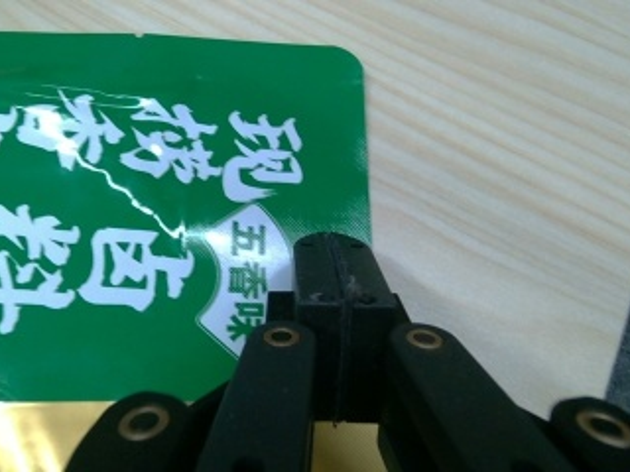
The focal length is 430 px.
- Now determine: the spot at x=567, y=166 or the spot at x=125, y=83, which is farther from the camera?
- the spot at x=567, y=166
- Now determine: the spot at x=434, y=20 or the spot at x=170, y=262, which is farther from the camera?
- the spot at x=434, y=20
- Camera distance of the spot at x=215, y=138? Roughly is fine. Say it as you would aloud.
- eleven centimetres
- How far into the scene is the spot at x=73, y=244, counting from the camera? Roughly is fine. Say it as you would aloud.
- nine centimetres
- camera to the spot at x=243, y=160 distance pls
Roughly is fine. Say it as you would aloud.
- eleven centimetres
